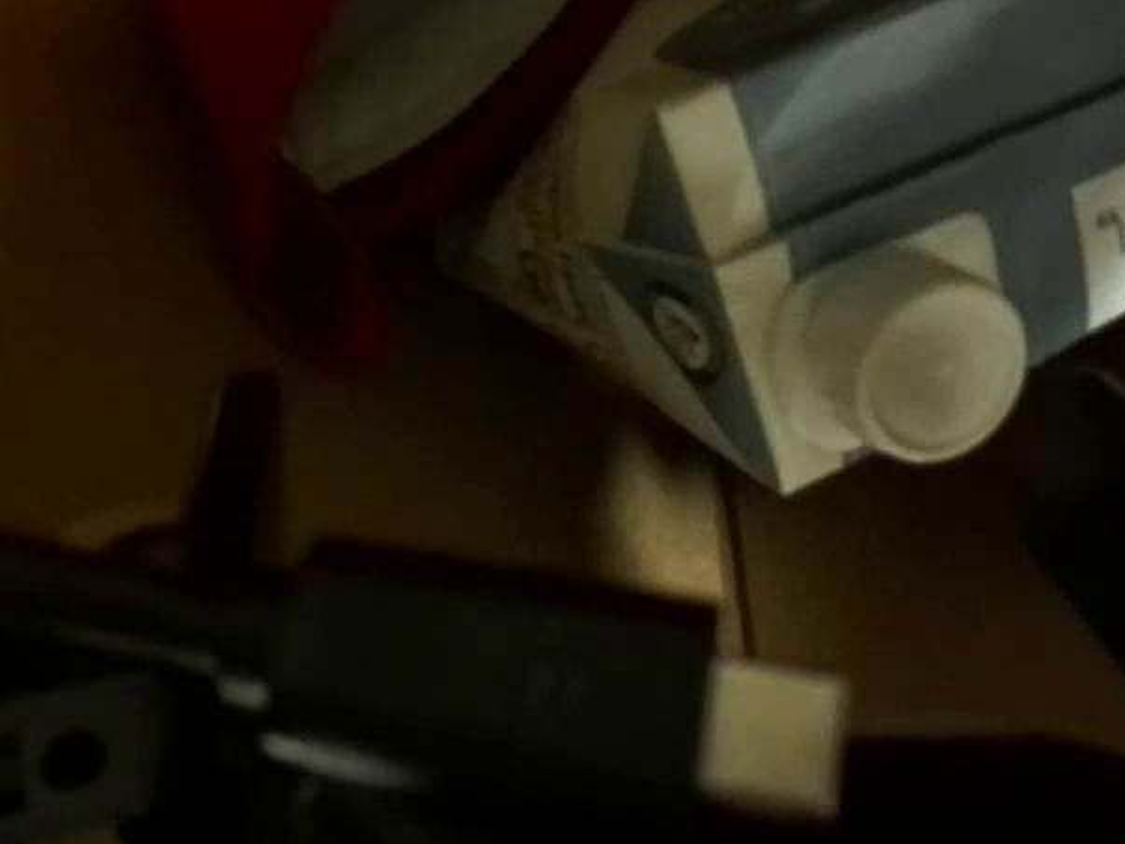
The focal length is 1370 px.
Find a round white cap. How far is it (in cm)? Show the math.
Position in the image: (898, 359)
Opposite edges: (883, 453), (916, 251)
Span in pixels = √((916 - 883)² + (453 - 251)²) = 205 px
True span ≈ 2.7 cm
Depth = focal length · true span / span in pixels = 1370 · 2.7 / 205 = 18.0 cm
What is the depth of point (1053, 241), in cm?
19.3
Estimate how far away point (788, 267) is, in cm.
18.9
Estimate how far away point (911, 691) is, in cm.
21.5
